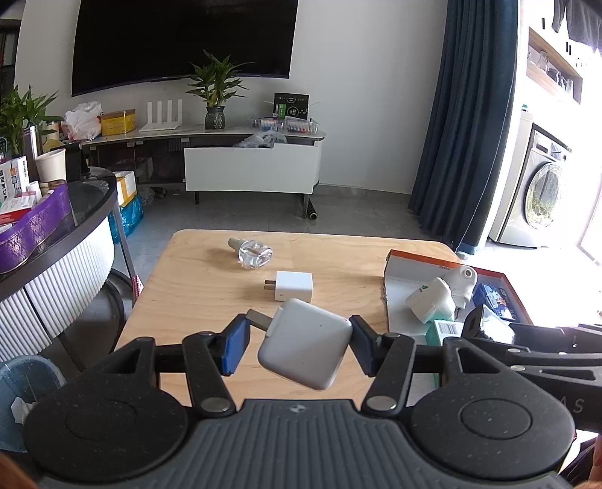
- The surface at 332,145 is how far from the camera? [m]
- Relative to the camera, the surface at 332,145 sits at a depth of 1.564 m.
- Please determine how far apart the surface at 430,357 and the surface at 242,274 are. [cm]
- Measured in 3D, the distance from the surface at 430,357 to the surface at 242,274 is 34.8 cm.
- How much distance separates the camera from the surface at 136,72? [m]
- The surface at 136,72 has a depth from the camera of 1.101 m.
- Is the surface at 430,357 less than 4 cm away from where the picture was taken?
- no
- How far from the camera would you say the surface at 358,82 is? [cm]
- From the viewpoint of this photo, the surface at 358,82 is 134.4 cm away.
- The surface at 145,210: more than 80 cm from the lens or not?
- yes
